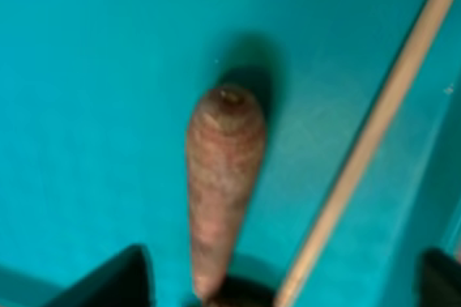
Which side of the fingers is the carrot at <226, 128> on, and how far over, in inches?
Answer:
0.7in left.
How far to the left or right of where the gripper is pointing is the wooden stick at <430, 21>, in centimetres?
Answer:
4.3cm right.
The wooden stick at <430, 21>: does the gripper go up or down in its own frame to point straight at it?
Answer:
Up.
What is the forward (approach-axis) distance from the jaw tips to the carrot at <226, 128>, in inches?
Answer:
1.7in.
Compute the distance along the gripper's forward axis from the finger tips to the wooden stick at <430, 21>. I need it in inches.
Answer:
2.0in.
